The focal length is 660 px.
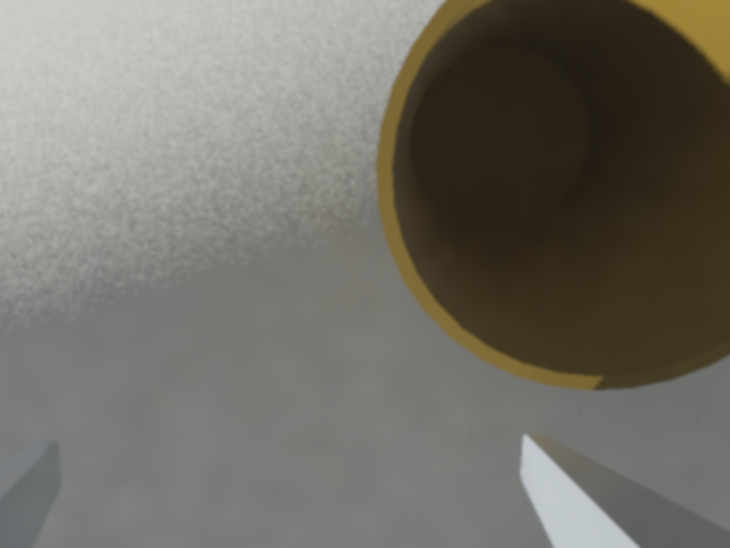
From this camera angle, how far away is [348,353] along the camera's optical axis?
233mm

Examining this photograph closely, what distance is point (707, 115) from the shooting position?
0.161m

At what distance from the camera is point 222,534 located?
24.9 cm

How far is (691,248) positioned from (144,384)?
176mm

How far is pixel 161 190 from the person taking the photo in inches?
8.44

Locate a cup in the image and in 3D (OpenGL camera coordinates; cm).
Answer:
[623, 149], at (7.3, 3.6, -19.6)

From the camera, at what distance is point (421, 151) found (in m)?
0.212

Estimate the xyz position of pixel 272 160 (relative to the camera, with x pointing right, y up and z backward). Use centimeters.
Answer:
(-3.1, 3.8, -21.4)

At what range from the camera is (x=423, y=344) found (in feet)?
0.765

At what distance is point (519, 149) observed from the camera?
0.700ft

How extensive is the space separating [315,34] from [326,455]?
0.481ft

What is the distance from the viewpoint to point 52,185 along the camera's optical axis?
21.2 cm

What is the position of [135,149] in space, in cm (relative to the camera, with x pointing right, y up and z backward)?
(-7.7, 4.1, -21.0)
